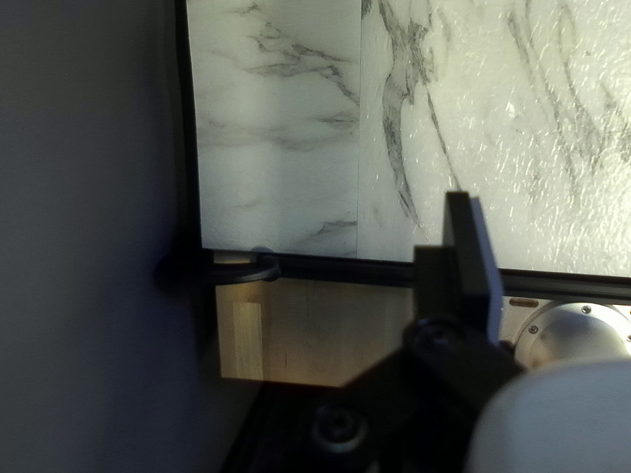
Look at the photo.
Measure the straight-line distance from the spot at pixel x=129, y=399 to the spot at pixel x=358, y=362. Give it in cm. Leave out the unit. 23.1
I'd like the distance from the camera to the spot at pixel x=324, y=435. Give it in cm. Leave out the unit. 9.2
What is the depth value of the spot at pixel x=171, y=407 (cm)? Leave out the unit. 69.8
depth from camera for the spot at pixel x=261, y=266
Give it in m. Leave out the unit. 0.630
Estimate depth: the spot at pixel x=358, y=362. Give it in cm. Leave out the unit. 68.4
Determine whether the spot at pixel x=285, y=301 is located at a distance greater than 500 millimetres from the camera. yes
